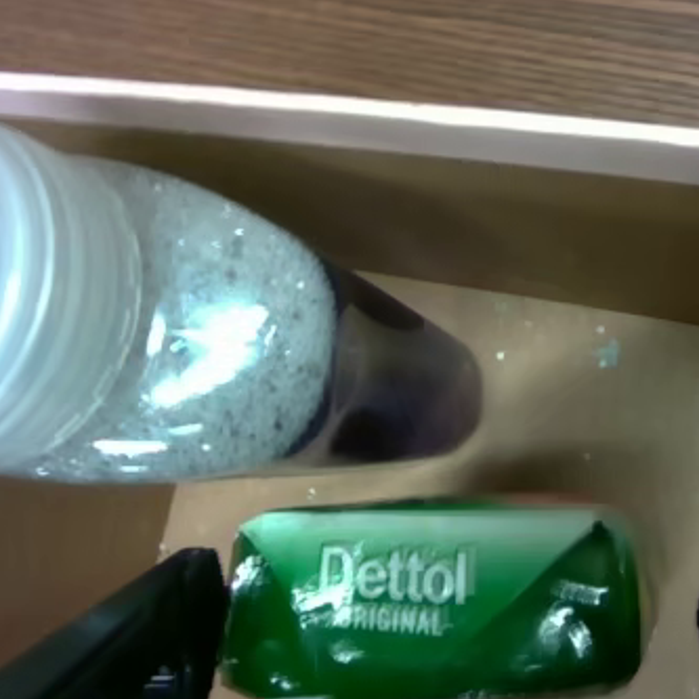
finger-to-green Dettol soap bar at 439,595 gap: 0.008 metres
